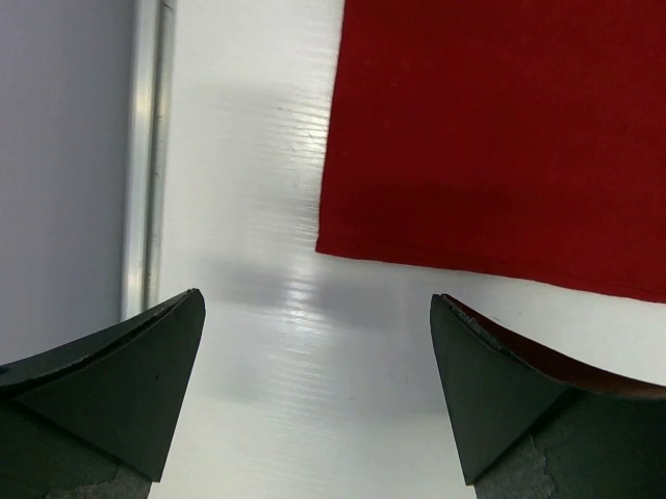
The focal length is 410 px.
Q1. Tell which is farther away: the point at column 622, row 80 or the metal rail located at column 145, row 155.
A1. The metal rail located at column 145, row 155.

Q2. Estimate the camera's range to the point at column 342, row 181. (Unit: mm)
A2. 192 mm.

Q3. Depth to the point at column 98, row 481, please. (Unit: mm)
A3. 84 mm.

Q4. I want to know how far the metal rail located at column 145, row 155 is from the point at column 98, row 481. (Unit: mm)
A4. 176 mm.

Q5. When you look at this photo, can you tell me which of the two, the point at column 278, row 467 or the point at column 479, row 259, is positioned farther away from the camera that took it?
A5. The point at column 278, row 467.

